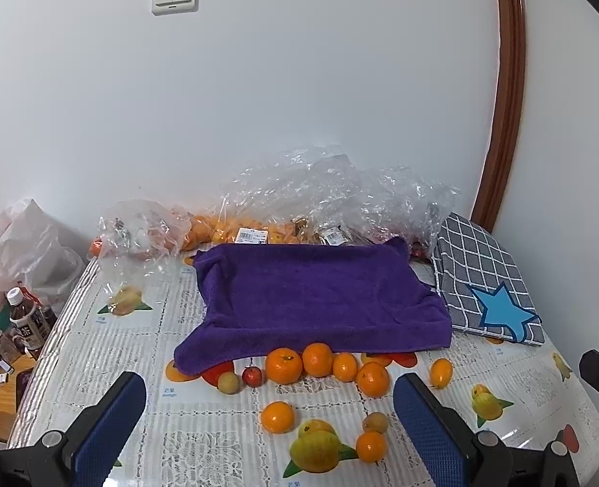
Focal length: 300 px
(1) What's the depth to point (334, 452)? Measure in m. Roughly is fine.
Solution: The depth is 0.24m.
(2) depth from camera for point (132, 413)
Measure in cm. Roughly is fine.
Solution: Its depth is about 8cm.
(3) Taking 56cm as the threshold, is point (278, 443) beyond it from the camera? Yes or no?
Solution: no
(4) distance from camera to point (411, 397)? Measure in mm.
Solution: It's about 91mm away.
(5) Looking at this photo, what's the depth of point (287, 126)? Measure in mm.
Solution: The camera is 590mm from point (287, 126).
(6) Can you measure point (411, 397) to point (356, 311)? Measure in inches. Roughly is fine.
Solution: approx 14in
